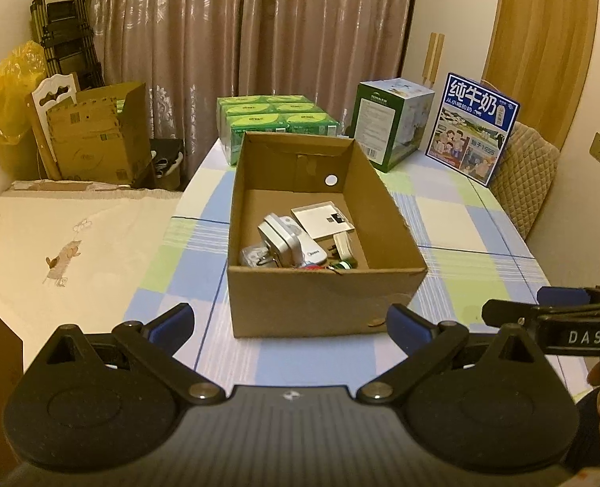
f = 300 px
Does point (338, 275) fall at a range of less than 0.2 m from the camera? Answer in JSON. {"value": false}
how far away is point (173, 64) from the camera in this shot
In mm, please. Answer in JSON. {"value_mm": 1364}
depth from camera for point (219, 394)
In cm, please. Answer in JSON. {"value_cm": 5.9}
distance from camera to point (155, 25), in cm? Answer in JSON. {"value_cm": 116.3}
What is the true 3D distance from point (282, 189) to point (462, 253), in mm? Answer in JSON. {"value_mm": 390}
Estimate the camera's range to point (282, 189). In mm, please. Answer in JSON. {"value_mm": 597}
